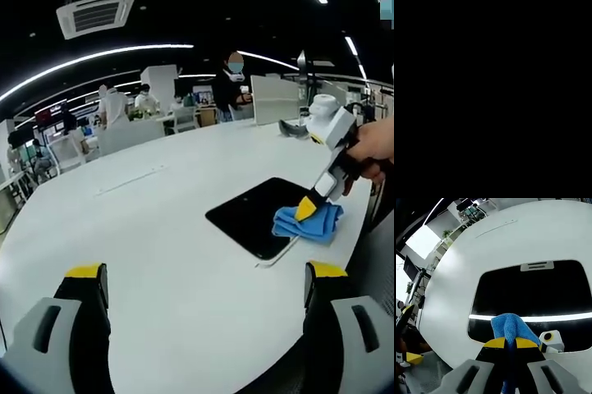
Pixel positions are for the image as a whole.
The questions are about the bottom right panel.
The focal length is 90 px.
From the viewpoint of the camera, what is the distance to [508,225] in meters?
0.33

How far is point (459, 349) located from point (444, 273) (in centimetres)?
40.6

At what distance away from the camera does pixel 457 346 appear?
0.19 metres

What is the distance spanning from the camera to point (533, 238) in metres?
0.21

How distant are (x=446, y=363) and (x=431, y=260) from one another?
4.41 meters

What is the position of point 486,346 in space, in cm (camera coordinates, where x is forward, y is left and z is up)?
(8.2, 0.9, -5.0)

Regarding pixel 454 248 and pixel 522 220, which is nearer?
pixel 522 220

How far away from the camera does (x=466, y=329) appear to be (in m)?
0.19

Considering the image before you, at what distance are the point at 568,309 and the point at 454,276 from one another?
37.2 centimetres

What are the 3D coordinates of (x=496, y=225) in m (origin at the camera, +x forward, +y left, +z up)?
(0.400, -0.003, 0.390)

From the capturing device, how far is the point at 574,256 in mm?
125

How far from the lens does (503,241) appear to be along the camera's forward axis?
0.901 feet

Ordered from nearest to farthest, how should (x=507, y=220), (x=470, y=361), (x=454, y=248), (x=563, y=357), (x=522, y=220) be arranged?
(x=470, y=361), (x=563, y=357), (x=522, y=220), (x=507, y=220), (x=454, y=248)

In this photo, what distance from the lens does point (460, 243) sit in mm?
586

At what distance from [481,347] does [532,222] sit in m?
0.43

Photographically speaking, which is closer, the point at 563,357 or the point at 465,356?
the point at 563,357

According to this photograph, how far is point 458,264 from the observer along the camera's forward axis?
1.238 feet
